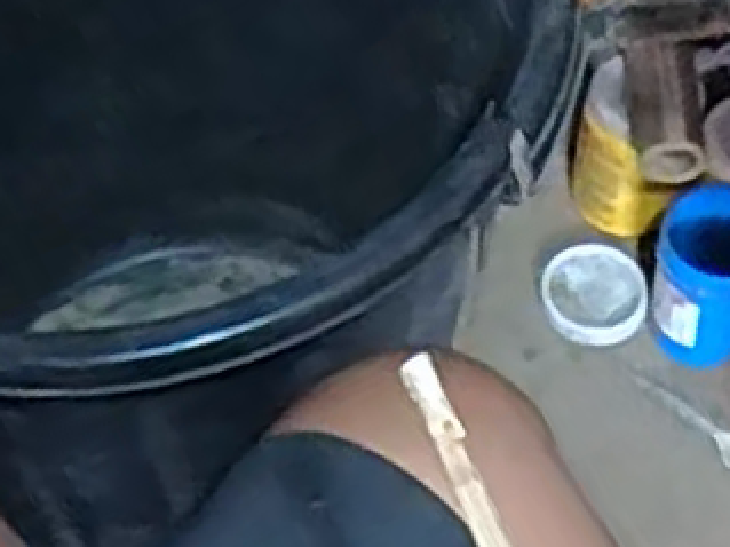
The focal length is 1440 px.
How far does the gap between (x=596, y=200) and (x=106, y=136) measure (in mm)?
423

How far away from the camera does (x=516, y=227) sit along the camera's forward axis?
127.2 centimetres

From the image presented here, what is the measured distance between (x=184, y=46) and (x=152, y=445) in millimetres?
484

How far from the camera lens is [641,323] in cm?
121.4

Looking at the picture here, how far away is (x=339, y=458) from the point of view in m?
0.590

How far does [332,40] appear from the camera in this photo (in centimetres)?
113.0

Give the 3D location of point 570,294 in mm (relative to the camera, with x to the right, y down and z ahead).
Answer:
(175, 16, 1236)

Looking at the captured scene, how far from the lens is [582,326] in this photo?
4.022 feet

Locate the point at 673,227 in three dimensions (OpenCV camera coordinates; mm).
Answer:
(244, -37, 1150)

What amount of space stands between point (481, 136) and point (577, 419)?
56.3cm

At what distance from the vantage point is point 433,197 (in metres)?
0.637

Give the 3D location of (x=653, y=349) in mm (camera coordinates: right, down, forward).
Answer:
(237, 61, 1203)

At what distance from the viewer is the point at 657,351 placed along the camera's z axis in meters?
1.202

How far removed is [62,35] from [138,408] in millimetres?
477

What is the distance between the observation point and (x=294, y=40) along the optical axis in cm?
112.8

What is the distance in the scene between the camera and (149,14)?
3.548ft
